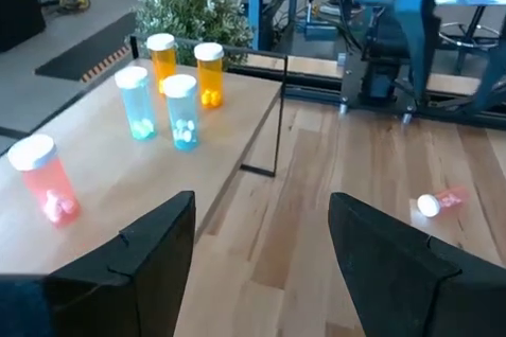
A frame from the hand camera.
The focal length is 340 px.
Point to a pink-red bottle, then give the depth in meters.
Answer:
(45, 177), 0.218 meters
